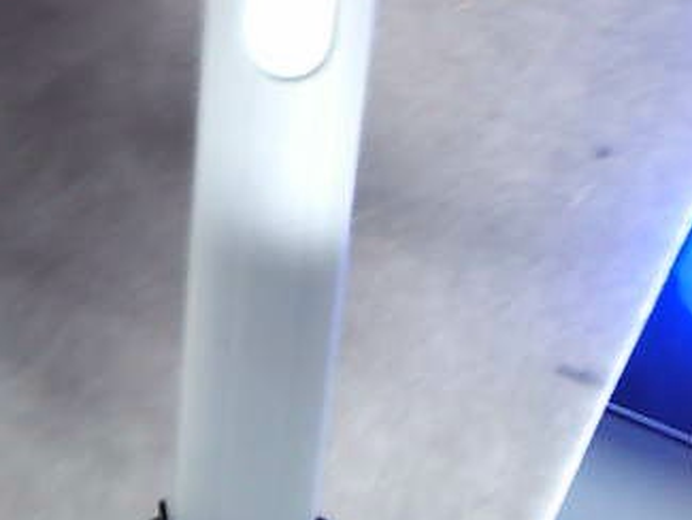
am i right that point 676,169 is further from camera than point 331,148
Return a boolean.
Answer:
true
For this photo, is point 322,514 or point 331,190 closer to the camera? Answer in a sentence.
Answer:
Of point 322,514 and point 331,190, nearest the camera position is point 331,190.
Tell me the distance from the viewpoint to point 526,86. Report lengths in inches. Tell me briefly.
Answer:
The camera is separated from point 526,86 by 8.0 inches.
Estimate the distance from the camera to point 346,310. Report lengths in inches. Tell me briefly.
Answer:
By my estimate, point 346,310 is 8.4 inches from the camera.
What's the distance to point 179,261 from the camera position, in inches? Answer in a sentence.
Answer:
The distance from the camera to point 179,261 comes out to 8.4 inches.
